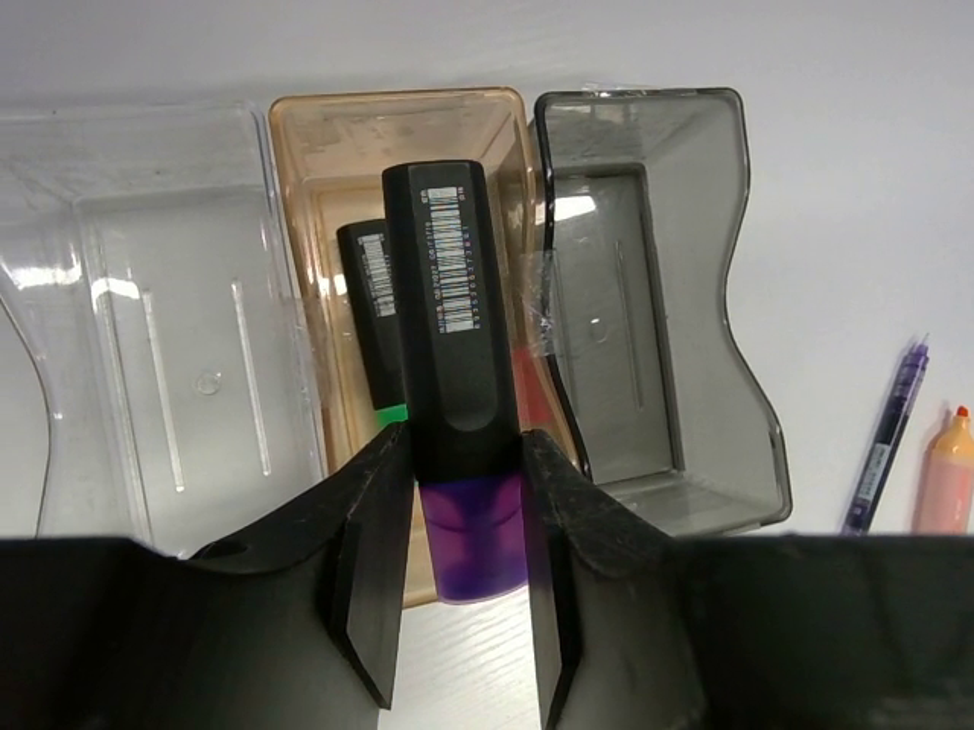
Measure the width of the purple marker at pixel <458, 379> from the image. 2.4 centimetres.
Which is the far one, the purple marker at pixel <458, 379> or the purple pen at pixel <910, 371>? The purple pen.
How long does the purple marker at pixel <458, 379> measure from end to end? 10.1 centimetres.
